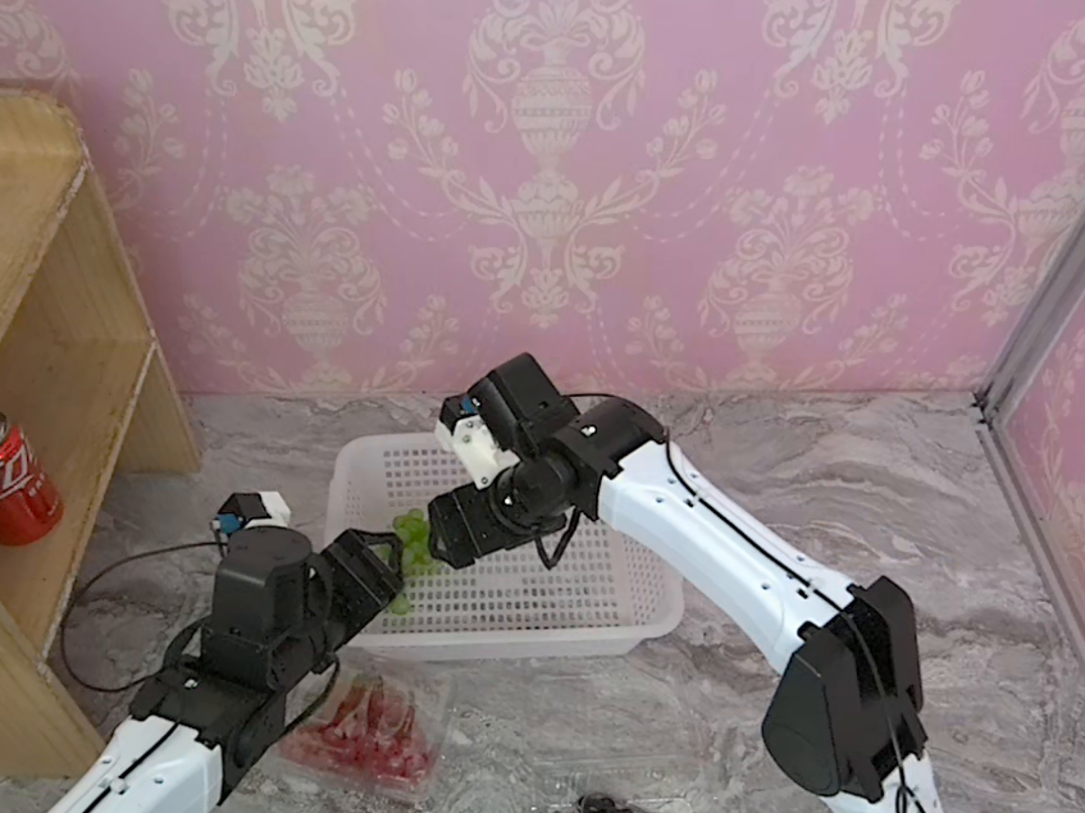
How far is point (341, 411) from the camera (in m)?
1.222
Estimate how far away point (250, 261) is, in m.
1.104
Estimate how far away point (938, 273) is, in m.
1.118
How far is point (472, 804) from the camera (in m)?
0.898
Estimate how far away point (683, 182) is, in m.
1.019
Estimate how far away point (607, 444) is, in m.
0.682
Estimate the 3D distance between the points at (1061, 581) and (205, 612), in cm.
97.7
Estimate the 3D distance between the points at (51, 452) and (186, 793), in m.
0.470
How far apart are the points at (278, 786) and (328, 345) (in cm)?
54.7
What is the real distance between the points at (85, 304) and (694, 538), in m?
0.669
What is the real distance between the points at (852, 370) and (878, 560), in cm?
28.5
